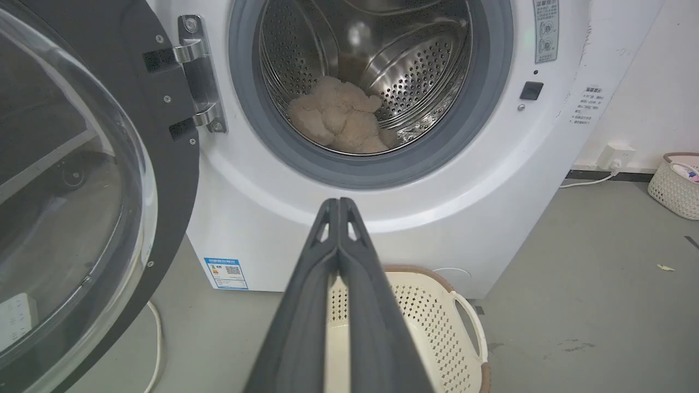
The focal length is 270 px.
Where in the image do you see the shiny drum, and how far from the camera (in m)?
[415, 71], 0.643 m

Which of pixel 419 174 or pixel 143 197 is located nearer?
pixel 143 197

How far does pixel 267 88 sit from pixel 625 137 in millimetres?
1247

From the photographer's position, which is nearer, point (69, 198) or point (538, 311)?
point (69, 198)

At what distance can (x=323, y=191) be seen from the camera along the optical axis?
0.435 m

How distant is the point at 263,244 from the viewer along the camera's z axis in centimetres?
49.1

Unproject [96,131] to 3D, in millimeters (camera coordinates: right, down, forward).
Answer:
(-208, -49, 217)

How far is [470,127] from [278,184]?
0.298 meters

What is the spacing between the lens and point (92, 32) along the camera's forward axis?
203 millimetres

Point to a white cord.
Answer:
(159, 341)

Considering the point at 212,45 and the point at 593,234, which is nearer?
the point at 212,45

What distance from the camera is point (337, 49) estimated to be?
61.8cm

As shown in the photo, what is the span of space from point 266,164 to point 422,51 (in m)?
0.470

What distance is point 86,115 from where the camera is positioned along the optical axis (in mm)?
205

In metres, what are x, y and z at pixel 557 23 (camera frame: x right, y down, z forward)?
(0.237, -0.184, 0.279)

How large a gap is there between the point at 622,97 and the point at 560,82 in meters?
0.845

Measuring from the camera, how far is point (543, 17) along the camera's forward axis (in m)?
0.277

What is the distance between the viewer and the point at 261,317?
0.574m

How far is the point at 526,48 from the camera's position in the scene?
29.7cm
